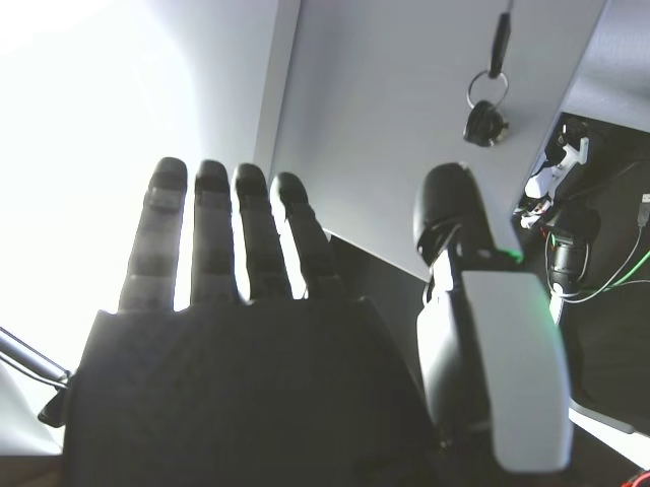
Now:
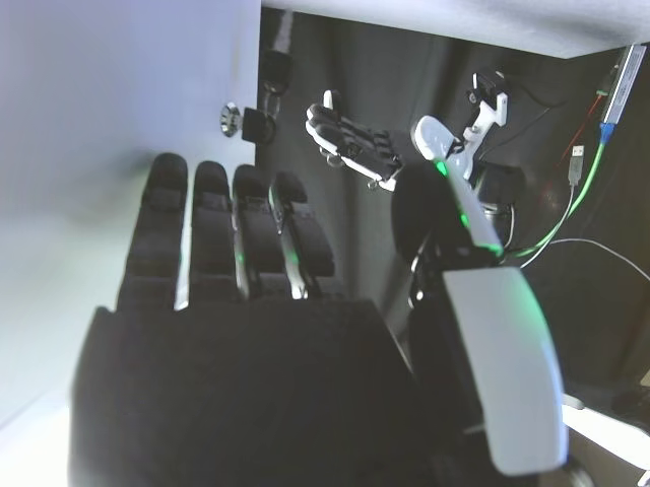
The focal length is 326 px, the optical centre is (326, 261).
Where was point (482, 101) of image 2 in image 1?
[568, 144]
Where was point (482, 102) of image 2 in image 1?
[568, 145]
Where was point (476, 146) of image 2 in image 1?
[560, 181]
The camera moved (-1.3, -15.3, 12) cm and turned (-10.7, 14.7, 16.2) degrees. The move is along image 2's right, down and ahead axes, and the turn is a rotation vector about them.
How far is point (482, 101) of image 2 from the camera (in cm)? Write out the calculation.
Match in image 1: (568, 144)
Lens distortion: too large to triangulate
Depth by eye ~ 35.0 cm
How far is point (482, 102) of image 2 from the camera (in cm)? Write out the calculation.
Match in image 1: (568, 145)
Lens distortion: too large to triangulate
Depth by eye ~ 35.1 cm
